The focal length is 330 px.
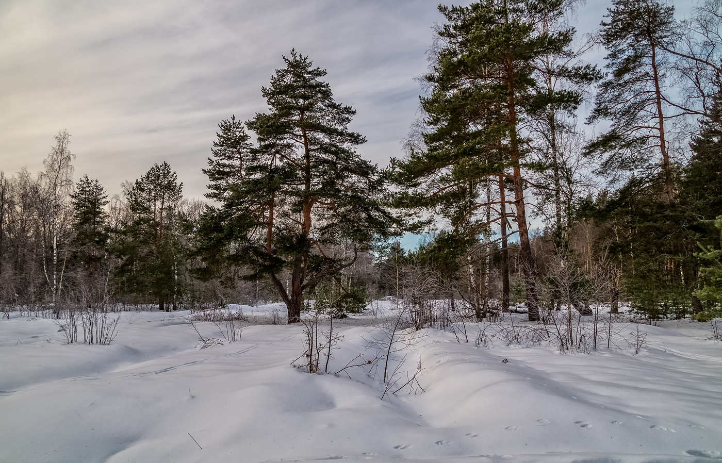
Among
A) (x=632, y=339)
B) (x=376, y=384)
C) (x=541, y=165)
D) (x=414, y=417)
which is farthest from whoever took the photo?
(x=541, y=165)

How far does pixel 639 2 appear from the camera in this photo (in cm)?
1120

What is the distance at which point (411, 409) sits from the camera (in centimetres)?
319

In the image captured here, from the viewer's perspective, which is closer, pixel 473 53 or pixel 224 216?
pixel 473 53

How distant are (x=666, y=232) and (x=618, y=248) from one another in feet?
5.32

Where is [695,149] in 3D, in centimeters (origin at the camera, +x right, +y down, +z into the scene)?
(1094, -269, 1064)

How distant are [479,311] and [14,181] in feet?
117

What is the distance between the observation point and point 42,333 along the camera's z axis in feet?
24.7

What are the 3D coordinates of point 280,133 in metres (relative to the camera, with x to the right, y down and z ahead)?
(-2.86, -3.51, 11.62)

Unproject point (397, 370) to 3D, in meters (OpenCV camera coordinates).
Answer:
(0.52, 1.99, 4.65)

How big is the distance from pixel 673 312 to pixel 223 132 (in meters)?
18.5

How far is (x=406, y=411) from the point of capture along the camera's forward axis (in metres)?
3.05

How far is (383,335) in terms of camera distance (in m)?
7.01

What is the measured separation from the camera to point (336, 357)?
4812 mm

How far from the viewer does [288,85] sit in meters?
12.2

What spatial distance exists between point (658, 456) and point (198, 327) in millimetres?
9946

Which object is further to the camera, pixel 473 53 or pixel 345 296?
pixel 345 296

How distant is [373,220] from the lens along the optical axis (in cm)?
1180

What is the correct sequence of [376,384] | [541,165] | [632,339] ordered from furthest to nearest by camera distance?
[541,165] > [632,339] > [376,384]

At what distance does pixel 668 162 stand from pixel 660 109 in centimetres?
190

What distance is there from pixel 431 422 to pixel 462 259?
25.0 feet

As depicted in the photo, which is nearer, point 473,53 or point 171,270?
point 473,53

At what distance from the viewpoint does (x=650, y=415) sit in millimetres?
2344
